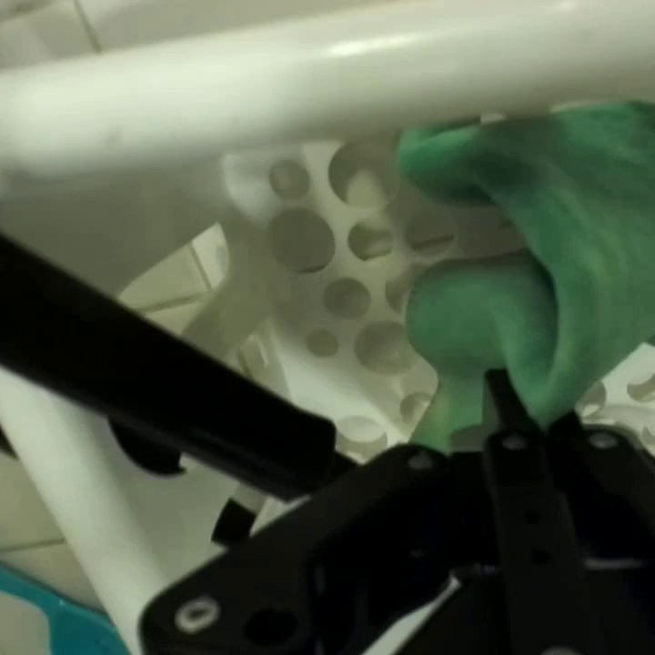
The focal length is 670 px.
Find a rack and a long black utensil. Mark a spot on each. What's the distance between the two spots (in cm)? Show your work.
Rack: at (273, 91), depth ≈ 11.3 cm
Long black utensil: at (92, 319), depth ≈ 14.0 cm
Offset in the image plane ≈ 5.8 cm
Depth offset = 14.0 - 11.3 = 2.7 cm
Total distance = √(offset in the image plane² + depth offset²) = √(5.8² + 2.7²) = 6.4 cm
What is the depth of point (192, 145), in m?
0.120
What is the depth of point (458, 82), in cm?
11.0
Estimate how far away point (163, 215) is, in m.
0.192
